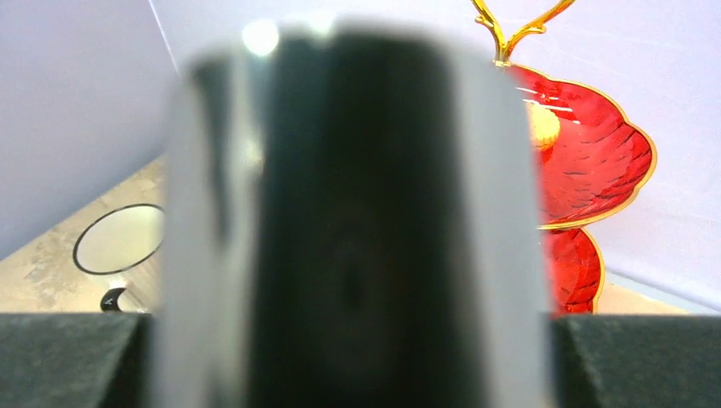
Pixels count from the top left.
does point column 589, row 36 exceed 20 centimeters in distance from the camera
Write 1 for yes and 0 for no.
=> 1
Which is farther from the spot the photo was taken from, point column 684, row 296 or point column 669, row 82?
=> point column 684, row 296
Quick one: how much further out is point column 12, row 232 than point column 15, row 287 in centimetres?
=> 6 centimeters
is point column 26, row 48 more distant from the lens than point column 598, row 54
Write 1 for yes and 0 for no.
=> 1
dist point column 669, row 82 to point column 15, row 287 in centimetres?
=> 70 centimeters
